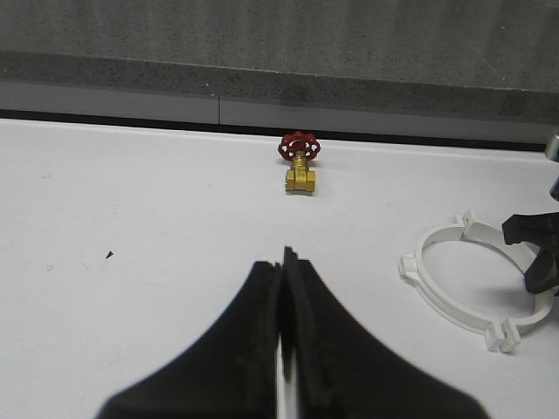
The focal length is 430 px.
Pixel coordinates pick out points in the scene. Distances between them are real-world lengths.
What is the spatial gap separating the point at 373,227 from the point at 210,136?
0.830ft

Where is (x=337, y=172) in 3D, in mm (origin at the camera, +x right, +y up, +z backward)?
(72, 22, -538)

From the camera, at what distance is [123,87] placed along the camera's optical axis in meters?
0.545

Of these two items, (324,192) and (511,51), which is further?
(511,51)

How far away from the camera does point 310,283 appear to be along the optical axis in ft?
0.344

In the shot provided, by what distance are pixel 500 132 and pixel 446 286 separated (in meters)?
0.289

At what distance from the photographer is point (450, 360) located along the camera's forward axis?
0.352 metres

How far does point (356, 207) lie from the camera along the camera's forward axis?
19.29 inches

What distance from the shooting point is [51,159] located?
1.681ft

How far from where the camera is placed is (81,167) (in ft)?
1.663

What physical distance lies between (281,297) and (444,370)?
0.960 ft

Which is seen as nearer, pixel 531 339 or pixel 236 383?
pixel 236 383

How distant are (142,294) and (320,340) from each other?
334 mm

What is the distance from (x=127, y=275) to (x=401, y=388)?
36.9 cm

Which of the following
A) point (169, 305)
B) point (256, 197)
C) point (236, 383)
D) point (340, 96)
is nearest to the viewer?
point (236, 383)

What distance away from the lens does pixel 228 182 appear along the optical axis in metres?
0.506

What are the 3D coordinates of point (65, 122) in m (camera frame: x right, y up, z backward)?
(-0.286, 0.090, -0.577)

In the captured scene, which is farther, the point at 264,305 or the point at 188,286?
the point at 188,286

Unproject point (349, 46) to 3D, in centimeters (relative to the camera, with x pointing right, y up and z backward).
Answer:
(9.8, 20.2, -60.4)

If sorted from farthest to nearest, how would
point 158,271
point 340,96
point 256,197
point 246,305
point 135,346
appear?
point 340,96, point 256,197, point 158,271, point 135,346, point 246,305

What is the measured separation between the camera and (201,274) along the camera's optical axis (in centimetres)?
39.9

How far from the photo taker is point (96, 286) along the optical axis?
38.1 centimetres

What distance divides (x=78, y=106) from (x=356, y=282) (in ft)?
1.388
